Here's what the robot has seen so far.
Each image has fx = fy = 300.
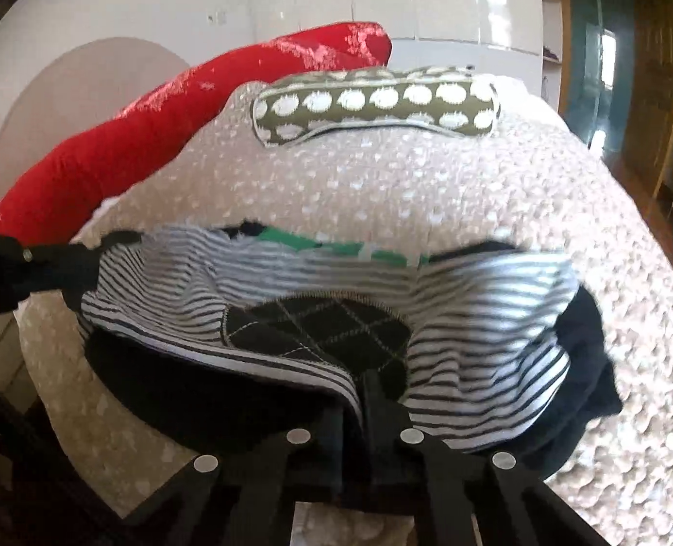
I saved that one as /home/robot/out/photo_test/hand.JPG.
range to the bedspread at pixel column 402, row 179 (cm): 30.8
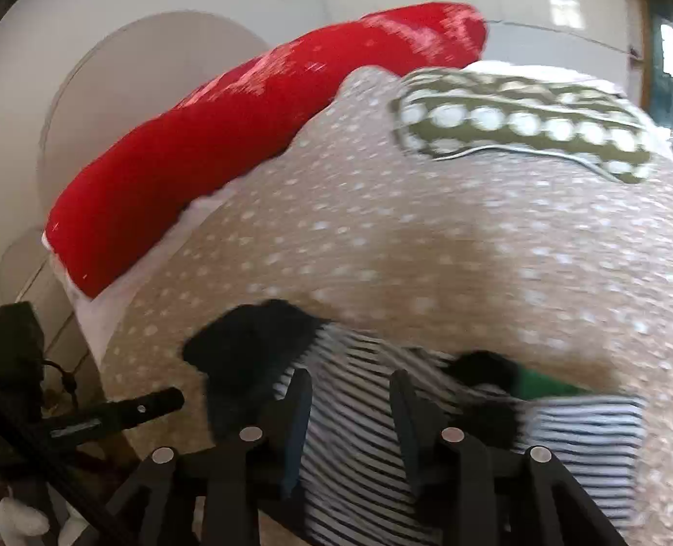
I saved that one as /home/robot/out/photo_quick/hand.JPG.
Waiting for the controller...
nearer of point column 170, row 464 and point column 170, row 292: point column 170, row 464
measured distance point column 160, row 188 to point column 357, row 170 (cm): 30.8
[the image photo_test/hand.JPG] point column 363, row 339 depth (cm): 15.4
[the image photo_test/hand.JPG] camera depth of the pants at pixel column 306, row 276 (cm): 19.1
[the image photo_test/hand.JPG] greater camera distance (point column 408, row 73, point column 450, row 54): point column 450, row 54
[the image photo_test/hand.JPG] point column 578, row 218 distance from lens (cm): 20.7
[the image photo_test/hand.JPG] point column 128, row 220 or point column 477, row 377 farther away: point column 128, row 220
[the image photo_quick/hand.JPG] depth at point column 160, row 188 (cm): 40.1
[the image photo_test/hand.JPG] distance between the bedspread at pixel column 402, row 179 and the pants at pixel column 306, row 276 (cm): 18.1
